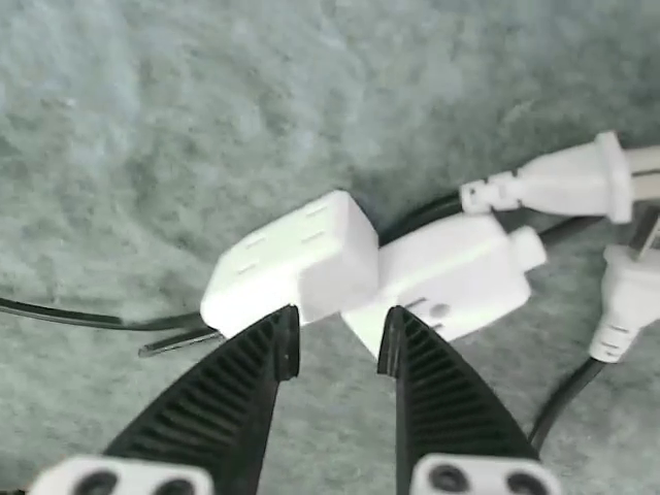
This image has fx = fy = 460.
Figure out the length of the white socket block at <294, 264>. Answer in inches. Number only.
2.4
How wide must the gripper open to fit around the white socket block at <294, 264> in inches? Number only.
1.4
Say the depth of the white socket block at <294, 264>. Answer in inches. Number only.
5.1
